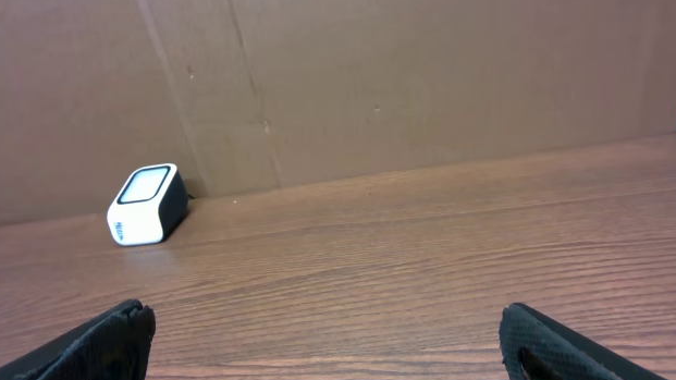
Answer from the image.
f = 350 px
The point at <655, 306> closer than the point at <96, 110>? (yes/no)
=> yes
what is distance of the point at <281, 138> to the camera
Report lengths in mm.
=> 621 mm
What's the depth to the point at <26, 102>, in mm?
=> 626 mm
Which has the larger distance to the camera, the point at <535, 182> or the point at <23, 185>?
=> the point at <23, 185>
Between the point at <23, 185> and the point at <96, 110>, what's the distance, in mm?
=> 266 mm
How far is the point at <284, 139> from me, looking through this camera, in mm?
=> 622 mm
The point at <284, 139> from the point at <655, 306>, distance, in mm?
=> 519 mm
